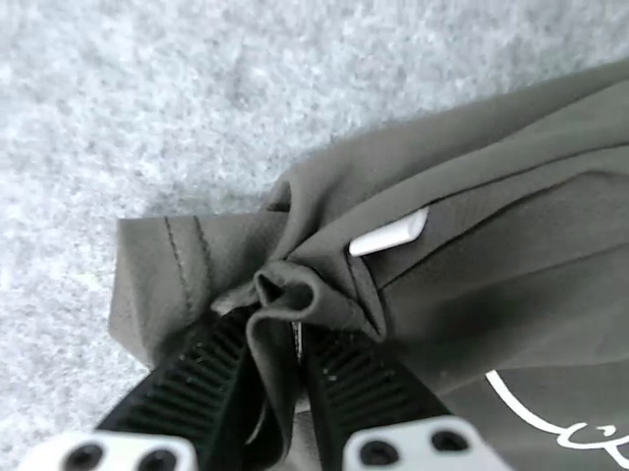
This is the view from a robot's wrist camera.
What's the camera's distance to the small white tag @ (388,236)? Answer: 12 centimeters.
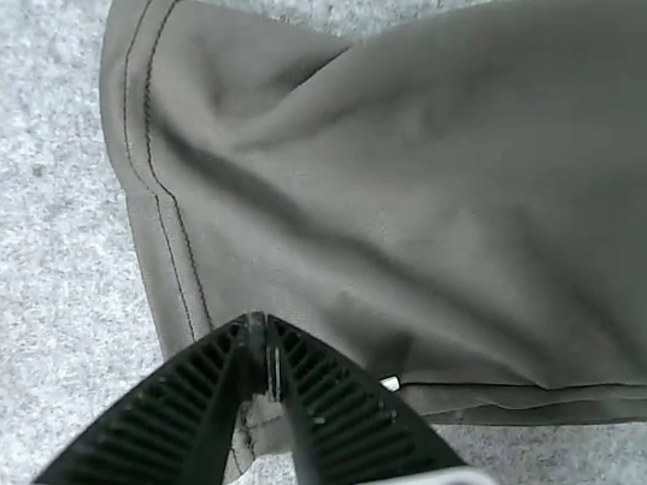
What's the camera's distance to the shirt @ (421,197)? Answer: 19 centimeters.
